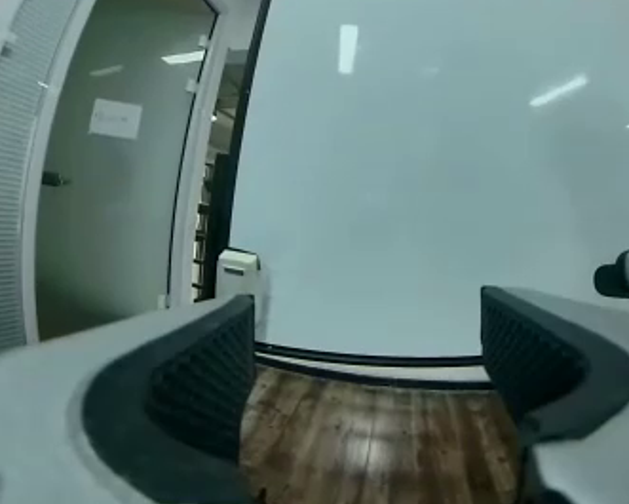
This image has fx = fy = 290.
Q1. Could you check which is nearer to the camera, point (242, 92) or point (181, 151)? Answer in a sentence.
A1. Pretty sure it's point (242, 92).

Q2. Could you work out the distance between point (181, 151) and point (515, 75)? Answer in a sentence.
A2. It's about 188.0 cm.

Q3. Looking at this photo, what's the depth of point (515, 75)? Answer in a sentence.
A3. It's roughly 36.7 cm from the lens.

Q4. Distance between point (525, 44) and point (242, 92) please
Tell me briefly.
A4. Best guess: 55.4 cm.

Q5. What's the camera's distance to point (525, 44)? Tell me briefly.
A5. 35.0 cm.

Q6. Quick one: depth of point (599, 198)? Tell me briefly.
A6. 38.0 cm, roughly.

